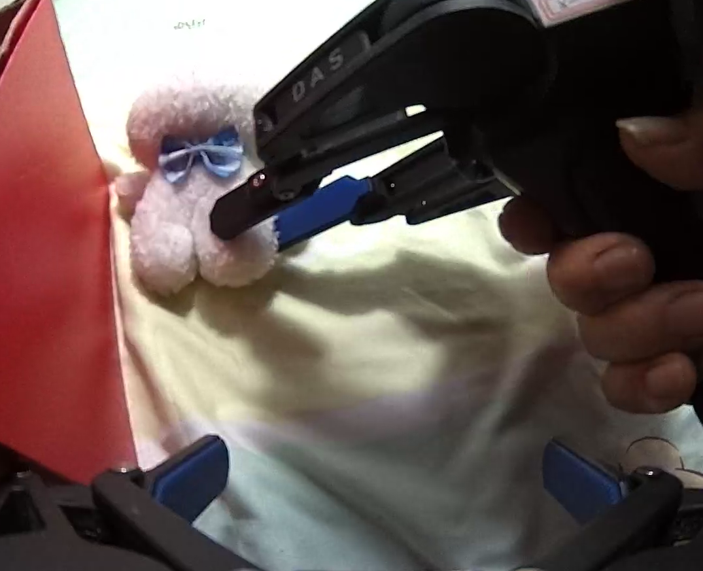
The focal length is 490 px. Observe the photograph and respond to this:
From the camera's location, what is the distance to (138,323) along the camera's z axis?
0.197m

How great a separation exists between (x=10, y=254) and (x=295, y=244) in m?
0.143

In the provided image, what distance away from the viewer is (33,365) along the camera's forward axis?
0.356 ft

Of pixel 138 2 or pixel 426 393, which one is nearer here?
pixel 426 393

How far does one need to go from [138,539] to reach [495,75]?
12.5cm

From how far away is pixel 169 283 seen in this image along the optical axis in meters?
0.201

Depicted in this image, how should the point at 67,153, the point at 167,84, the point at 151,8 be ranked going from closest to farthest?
1. the point at 67,153
2. the point at 167,84
3. the point at 151,8

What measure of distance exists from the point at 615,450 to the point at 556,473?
93 mm

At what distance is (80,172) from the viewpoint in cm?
19.6

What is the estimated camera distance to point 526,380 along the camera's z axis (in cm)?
20.0

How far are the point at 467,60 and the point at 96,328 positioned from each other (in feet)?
0.534

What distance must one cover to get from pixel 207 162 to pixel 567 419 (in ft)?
0.632

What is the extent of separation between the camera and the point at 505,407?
19.3cm

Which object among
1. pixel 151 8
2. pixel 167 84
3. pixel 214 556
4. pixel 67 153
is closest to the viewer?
pixel 214 556

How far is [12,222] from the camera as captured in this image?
113 millimetres

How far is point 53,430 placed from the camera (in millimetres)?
110

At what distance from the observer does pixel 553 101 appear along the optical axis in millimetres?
111

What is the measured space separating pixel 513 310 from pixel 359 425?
91 mm

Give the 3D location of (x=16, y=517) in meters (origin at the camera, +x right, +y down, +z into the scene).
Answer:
(-0.068, 0.043, 0.071)

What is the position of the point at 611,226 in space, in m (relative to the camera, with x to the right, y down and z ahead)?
(0.068, -0.017, 0.114)

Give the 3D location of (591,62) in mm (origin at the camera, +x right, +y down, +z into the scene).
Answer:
(57, -56, 100)

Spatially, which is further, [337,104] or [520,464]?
[520,464]

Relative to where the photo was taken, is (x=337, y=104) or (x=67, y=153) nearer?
(x=337, y=104)
